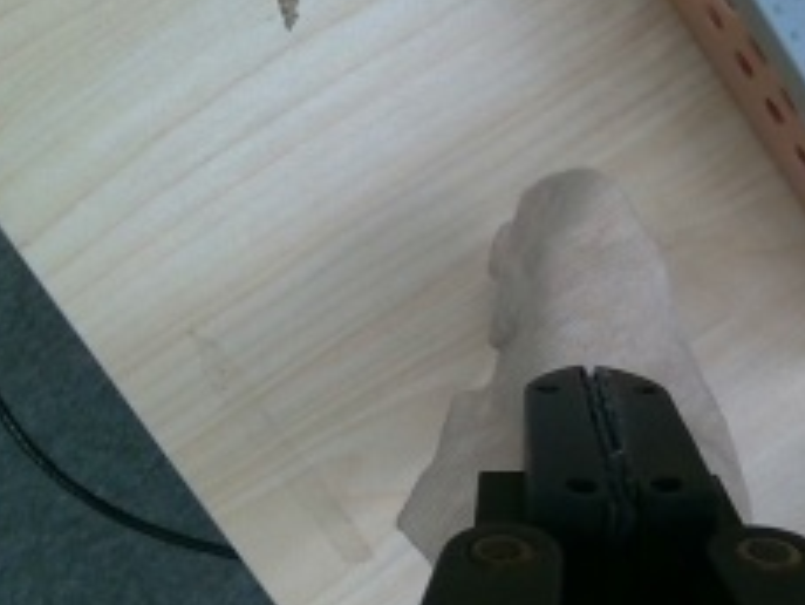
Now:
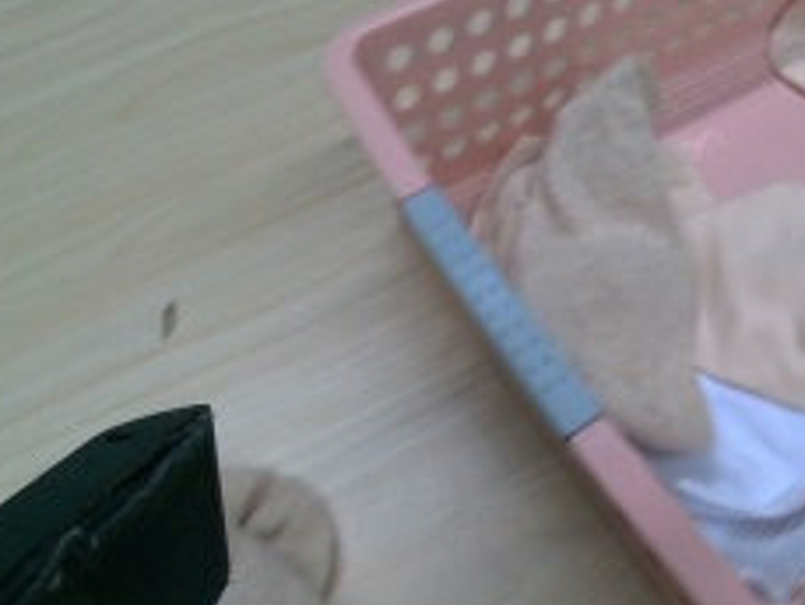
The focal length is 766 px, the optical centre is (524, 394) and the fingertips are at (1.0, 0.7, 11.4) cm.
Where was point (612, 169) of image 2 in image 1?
out of view
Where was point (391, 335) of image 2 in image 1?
[569, 11]
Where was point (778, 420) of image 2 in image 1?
out of view
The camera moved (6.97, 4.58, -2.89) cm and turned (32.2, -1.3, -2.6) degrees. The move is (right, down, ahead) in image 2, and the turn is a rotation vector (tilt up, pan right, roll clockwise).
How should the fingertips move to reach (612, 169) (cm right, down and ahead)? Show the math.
In image 1: out of view, so can't triangulate
Depth by eye ≈ 25.8 cm
Right of the camera = (x - centre x) * depth / focal length = (612 - 524) * 25.8 / 766 = 3.0 cm
Down from the camera = (y - centre y) * depth / focal length = (169 - 394) * 25.8 / 766 = -7.6 cm
From the fingertips = (right, down, depth) - fingertips = (3.0, -7.6, 25.8) - (1.0, 0.7, 11.4) = (2.0, -8.3, 14.4) cm
Would closing now pinch that exact spot? no
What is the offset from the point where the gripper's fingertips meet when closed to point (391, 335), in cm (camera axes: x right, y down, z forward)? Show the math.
In image 1: (569, 11)
Lens distortion: small
Without the rotation = (569, 11) rotated by (-32.2, 1.3, 2.6) degrees = (588, 472)
Shift in x = 588 - 391 = 197 px
Pixels from centre = 588 - 524 = 64 px
Depth = (focal length * move right - pixels from centre * move ahead) / shift = (766 * 6.97 - 64 * (-2.89)) / 197 = (5339.02 - (-184.96)) / 197 = 5523.98 / 197 = 28.0 cm
Right of the camera = (x - centre x) * depth / focal length = (391 - 524) * 28.0 / 766 = -4.9 cm
Down from the camera = (y - centre y) * depth / focal length = (335 - 394) * 28.0 / 766 = -2.2 cm
From the fingertips = (right, down, depth) - fingertips = (-4.9, -2.2, 28.0) - (1.0, 0.7, 11.4) = (-5.9, -2.9, 16.6) cm
Would closing now pinch that exact spot? no
